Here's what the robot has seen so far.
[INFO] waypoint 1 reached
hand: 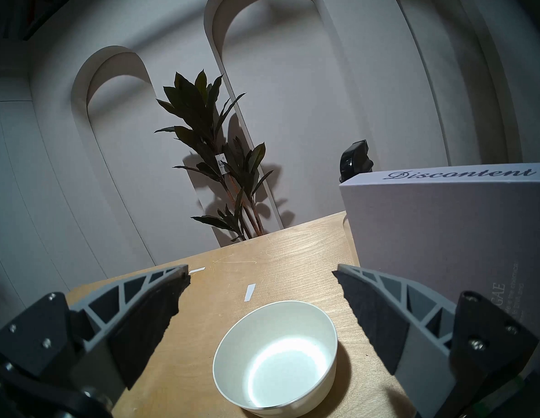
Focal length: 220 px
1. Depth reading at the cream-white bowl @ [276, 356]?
229 mm
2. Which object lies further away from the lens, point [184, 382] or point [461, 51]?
point [461, 51]
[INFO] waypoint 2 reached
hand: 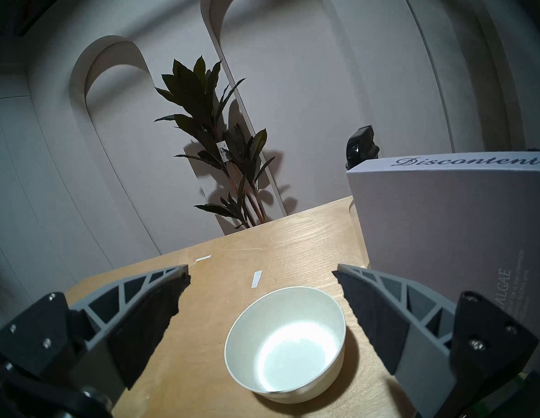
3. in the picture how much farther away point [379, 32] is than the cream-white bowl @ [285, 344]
953 mm
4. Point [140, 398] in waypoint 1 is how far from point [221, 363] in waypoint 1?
139 mm
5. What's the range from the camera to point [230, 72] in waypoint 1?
1550 mm
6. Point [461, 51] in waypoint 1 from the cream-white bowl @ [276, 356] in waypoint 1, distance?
2341 mm
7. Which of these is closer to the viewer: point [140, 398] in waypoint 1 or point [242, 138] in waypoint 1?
point [140, 398] in waypoint 1
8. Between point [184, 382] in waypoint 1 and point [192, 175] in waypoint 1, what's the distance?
1499 mm
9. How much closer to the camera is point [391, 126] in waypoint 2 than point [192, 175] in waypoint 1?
208 mm
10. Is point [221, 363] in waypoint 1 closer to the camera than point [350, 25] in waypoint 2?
yes
